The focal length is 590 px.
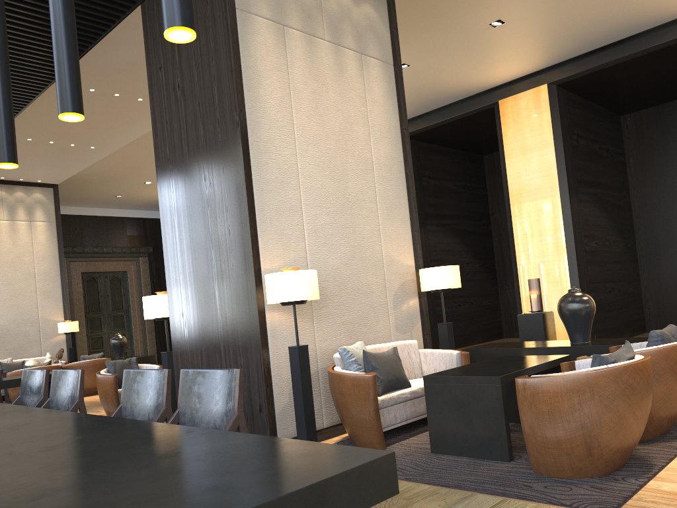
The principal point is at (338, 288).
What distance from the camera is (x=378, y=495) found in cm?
124

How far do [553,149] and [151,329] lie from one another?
11838mm

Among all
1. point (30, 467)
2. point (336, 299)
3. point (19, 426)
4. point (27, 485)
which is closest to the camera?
point (27, 485)

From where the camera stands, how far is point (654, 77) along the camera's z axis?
9.16 m

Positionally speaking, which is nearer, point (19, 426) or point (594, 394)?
point (19, 426)

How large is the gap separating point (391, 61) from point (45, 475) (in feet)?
17.5

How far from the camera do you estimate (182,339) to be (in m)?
5.03

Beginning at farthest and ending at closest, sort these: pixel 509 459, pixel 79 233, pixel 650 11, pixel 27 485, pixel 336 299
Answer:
1. pixel 79 233
2. pixel 650 11
3. pixel 336 299
4. pixel 509 459
5. pixel 27 485

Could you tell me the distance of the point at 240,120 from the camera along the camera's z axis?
14.3ft

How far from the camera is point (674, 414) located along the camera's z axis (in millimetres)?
3698

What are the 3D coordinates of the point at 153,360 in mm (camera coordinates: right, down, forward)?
(-3429, 1321, 10823)

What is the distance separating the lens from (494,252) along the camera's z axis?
13.1 m

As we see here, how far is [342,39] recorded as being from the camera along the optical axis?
209 inches

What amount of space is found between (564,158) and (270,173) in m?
6.11

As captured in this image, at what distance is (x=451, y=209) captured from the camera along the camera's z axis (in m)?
12.0

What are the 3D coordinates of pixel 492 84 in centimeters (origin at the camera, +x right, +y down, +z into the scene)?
(251, -331, 952)

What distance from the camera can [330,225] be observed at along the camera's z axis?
4.97 m

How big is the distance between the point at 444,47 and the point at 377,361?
17.3 ft

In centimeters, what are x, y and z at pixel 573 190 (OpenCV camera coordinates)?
(367, -153, 913)

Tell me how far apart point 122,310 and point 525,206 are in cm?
1136

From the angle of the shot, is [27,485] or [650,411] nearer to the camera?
[27,485]

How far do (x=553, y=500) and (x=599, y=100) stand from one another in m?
9.07
